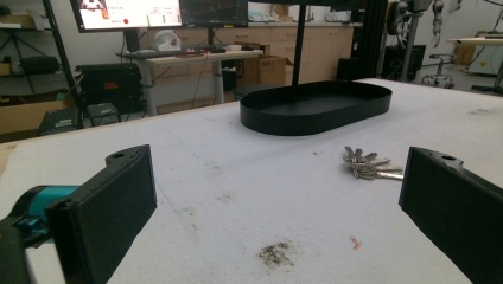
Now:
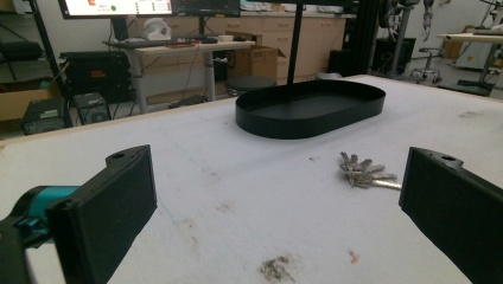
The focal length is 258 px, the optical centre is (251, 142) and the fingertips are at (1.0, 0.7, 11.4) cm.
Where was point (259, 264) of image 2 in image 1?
[258, 249]
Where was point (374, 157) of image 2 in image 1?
[379, 151]
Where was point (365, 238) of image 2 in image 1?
[369, 226]
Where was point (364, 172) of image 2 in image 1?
[369, 164]
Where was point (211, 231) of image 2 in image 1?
[211, 219]
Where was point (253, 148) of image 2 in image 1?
[256, 144]
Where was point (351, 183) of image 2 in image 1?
[355, 174]
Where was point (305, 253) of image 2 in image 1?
[306, 240]
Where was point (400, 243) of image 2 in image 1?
[405, 230]
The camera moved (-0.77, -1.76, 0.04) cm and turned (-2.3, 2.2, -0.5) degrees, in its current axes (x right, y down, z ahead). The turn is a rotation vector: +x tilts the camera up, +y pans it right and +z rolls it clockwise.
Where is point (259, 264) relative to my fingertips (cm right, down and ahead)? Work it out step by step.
In image 1: (258, 249)
Lens distortion: small
With the camera's turn undone = (258, 249) rotated by (2.3, -2.2, 0.5) degrees = (247, 237)
Parallax in y = 237 - 264 = -27 px
Pixels from centre = 237 - 142 = 95 px
Depth = (focal length * move down - pixels from centre * move ahead) / parallax = (258 * (-1.76) - 95 * 0.04) / (-27) = (-454.08 - 3.8) / (-27) = -457.88 / (-27) = 17.0 cm
Right of the camera = (x - centre x) * depth / focal length = (259 - 251) * 17.0 / 258 = 0.5 cm
Down from the camera = (y - centre y) * depth / focal length = (264 - 142) * 17.0 / 258 = 8.0 cm
From the fingertips = (right, down, depth) - fingertips = (0.5, 8.0, 17.0) - (1.0, 0.7, 11.4) = (-0.5, 7.3, 5.6) cm
If I closed now, would that point be between the fingertips? no
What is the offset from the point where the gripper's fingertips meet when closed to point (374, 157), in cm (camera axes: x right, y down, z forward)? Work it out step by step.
In image 1: (379, 151)
Lens distortion: small
With the camera's turn undone = (379, 151) rotated by (2.3, -2.2, 0.5) degrees = (367, 142)
Parallax in y = 142 - 157 = -15 px
Pixels from centre = 142 - 142 = 0 px
Depth = (focal length * move down - pixels from centre * move ahead) / parallax = (258 * (-1.76) - 0 * 0.04) / (-15) = (-454.08 - 0) / (-15) = -454.08 / (-15) = 30.3 cm
Right of the camera = (x - centre x) * depth / focal length = (374 - 251) * 30.3 / 258 = 14.4 cm
Down from the camera = (y - centre y) * depth / focal length = (157 - 142) * 30.3 / 258 = 1.8 cm
From the fingertips = (right, down, depth) - fingertips = (14.4, 1.8, 30.3) - (1.0, 0.7, 11.4) = (13.4, 1.1, 18.9) cm
If I closed now, would that point be between the fingertips? no
